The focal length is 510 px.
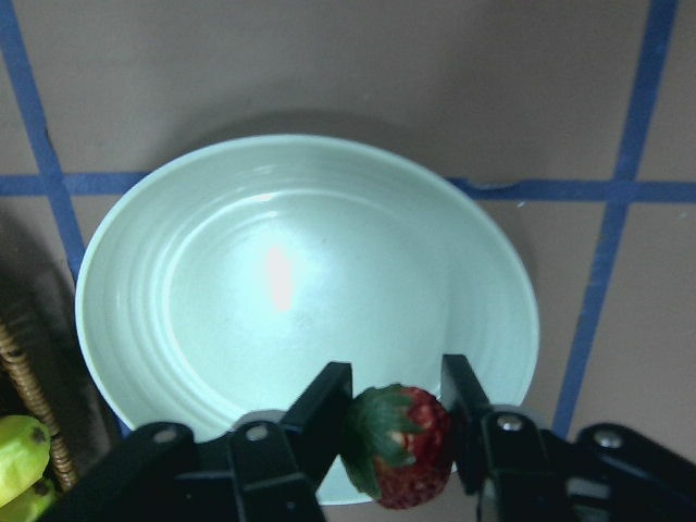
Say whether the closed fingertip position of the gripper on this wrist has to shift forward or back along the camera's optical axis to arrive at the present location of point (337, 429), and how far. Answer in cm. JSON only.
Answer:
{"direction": "back", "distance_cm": 2.0}

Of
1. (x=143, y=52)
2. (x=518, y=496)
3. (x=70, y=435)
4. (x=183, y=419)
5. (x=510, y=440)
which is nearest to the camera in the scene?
(x=518, y=496)

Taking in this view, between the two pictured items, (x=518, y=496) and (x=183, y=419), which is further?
(x=183, y=419)

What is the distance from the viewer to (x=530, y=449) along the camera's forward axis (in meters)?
0.101

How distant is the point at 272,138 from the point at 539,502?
5.49 inches

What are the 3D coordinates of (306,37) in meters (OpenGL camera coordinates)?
(-0.018, 0.081, -0.185)

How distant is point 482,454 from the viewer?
0.111 metres

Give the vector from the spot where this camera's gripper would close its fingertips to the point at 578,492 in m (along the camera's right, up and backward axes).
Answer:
(0.032, -0.007, 0.060)

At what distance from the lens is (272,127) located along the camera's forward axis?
0.200m

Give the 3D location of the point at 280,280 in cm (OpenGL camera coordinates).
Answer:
(-3.4, -0.9, -22.7)

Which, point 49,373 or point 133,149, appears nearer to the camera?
point 133,149

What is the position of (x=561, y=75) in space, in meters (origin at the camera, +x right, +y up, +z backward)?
(0.076, 0.068, -0.189)

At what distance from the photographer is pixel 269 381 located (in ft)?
0.829

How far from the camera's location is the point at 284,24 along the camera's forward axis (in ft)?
0.600

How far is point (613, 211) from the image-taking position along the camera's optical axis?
21.4cm

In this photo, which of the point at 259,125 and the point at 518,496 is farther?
the point at 259,125

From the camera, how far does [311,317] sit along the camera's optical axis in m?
0.236

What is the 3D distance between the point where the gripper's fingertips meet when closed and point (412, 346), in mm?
83

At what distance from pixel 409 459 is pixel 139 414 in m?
0.167

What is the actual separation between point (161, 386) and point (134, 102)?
131mm

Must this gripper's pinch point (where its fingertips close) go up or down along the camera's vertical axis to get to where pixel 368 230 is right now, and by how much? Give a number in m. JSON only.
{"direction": "up", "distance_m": 0.051}

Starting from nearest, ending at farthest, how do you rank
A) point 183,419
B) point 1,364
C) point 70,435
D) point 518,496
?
point 518,496 → point 1,364 → point 183,419 → point 70,435

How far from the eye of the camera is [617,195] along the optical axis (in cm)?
21.0

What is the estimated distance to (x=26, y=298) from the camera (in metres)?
0.241

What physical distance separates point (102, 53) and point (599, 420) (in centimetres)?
29.0

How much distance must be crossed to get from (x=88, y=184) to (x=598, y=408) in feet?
0.883

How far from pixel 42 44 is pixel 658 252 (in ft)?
0.862
